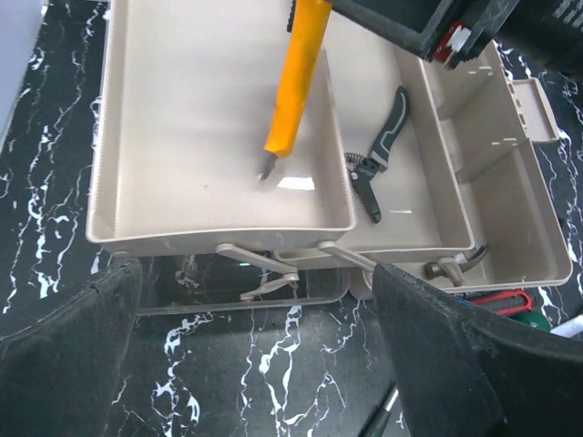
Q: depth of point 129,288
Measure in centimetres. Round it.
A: 13 centimetres
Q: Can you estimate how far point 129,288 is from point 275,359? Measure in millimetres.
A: 335 millimetres
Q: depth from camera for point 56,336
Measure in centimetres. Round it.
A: 8 centimetres
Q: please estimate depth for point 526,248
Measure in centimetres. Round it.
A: 45 centimetres
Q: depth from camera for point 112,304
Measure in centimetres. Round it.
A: 12 centimetres
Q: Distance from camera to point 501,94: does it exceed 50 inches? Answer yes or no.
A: no
